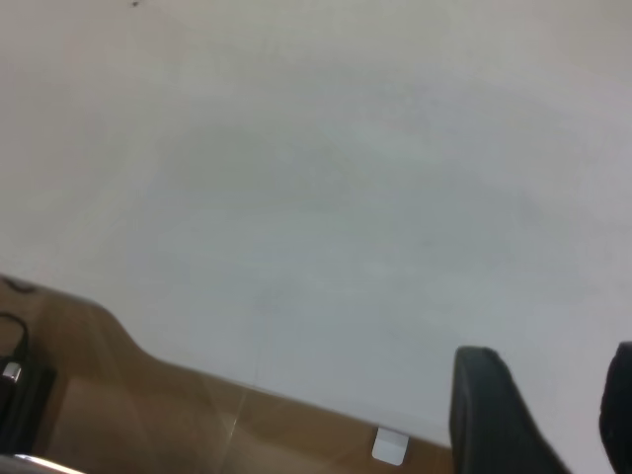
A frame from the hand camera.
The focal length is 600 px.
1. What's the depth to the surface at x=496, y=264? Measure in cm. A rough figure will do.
43 cm
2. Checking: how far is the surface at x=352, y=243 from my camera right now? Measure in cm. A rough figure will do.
43 cm
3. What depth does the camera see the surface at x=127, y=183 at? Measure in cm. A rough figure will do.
45 cm
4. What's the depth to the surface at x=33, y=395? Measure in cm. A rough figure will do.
40 cm
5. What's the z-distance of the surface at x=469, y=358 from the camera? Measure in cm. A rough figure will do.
12 cm
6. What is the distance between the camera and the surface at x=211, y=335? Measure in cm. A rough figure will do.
41 cm
